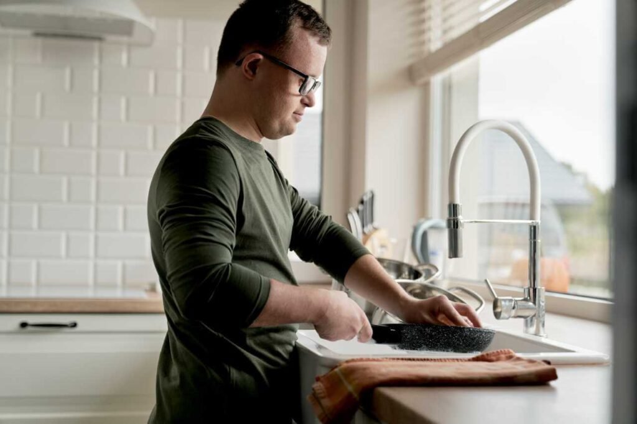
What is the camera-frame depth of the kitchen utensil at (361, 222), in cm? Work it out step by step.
Opposite edges: (362, 198), (362, 240)
Real span parallel to the image plane ≈ 13.7 cm
Apparent span = 240 - 198 = 42 px
Focal length ≈ 700 px
Distance from the camera = focal length × real span / apparent span = 700 × 13.7 / 42 = 228.3 cm
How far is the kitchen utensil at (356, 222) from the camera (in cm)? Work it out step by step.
Opposite edges: (351, 207), (361, 241)
Real span parallel to the image plane ≈ 10.1 cm
Apparent span = √((361 - 351)² + (241 - 207)²) = 35 px
Distance from the camera = focal length × real span / apparent span = 700 × 10.1 / 35 = 202.0 cm
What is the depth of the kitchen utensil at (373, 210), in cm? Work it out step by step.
Opposite edges: (371, 189), (372, 226)
Real span parallel to the image plane ≈ 11.8 cm
Apparent span = √((372 - 371)² + (226 - 189)²) = 37 px
Distance from the camera = focal length × real span / apparent span = 700 × 11.8 / 37 = 223.2 cm
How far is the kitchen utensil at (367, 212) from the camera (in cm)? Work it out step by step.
Opposite edges: (368, 190), (368, 228)
Real span parallel to the image plane ≈ 12.0 cm
Apparent span = 228 - 190 = 38 px
Distance from the camera = focal length × real span / apparent span = 700 × 12.0 / 38 = 221.1 cm
